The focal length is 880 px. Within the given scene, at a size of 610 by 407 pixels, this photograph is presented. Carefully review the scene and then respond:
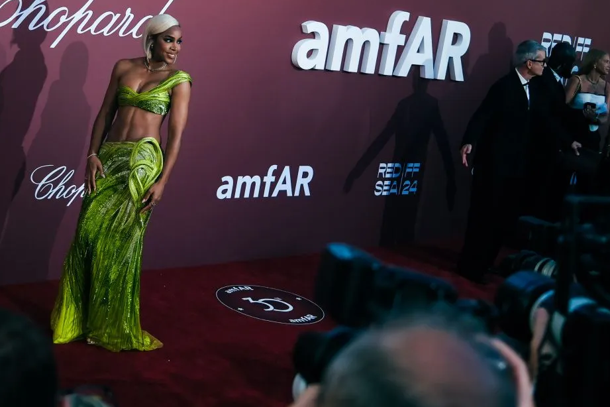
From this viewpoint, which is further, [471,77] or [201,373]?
[471,77]

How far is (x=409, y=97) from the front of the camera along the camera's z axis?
6439 millimetres

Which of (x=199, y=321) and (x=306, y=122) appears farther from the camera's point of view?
(x=306, y=122)

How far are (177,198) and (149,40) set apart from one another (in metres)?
1.41

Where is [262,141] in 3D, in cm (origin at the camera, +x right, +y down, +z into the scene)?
(-27, -39, 550)

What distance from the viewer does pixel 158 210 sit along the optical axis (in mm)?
5045

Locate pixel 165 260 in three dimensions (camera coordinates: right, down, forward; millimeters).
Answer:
(-820, 336, 5170)

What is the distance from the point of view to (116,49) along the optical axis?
451cm

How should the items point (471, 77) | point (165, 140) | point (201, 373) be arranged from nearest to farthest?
point (201, 373), point (165, 140), point (471, 77)

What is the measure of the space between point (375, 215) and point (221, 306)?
2175mm

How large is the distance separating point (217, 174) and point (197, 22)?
37.1 inches

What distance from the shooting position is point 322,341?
137 centimetres

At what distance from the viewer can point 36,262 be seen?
4.50 m

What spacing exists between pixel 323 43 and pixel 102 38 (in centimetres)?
166

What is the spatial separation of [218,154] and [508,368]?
4.20m

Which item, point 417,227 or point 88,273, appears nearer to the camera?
point 88,273

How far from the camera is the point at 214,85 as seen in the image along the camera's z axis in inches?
201

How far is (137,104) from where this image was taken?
3879 mm

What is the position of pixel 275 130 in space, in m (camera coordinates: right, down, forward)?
(-0.19, -0.46, 5.56)

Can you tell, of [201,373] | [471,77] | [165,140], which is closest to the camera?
[201,373]

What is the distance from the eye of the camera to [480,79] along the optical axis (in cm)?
696

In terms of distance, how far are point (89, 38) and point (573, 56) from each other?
3.74 m

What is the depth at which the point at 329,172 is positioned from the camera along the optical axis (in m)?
6.06
